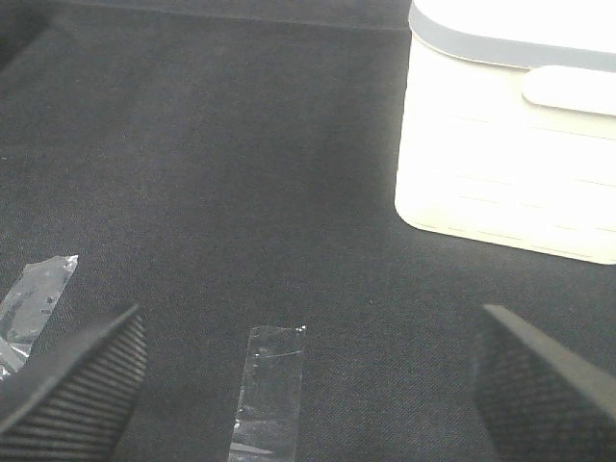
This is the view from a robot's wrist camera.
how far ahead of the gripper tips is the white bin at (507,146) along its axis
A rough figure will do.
About 0.24 metres, forward only.

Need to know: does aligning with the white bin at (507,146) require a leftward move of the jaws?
no

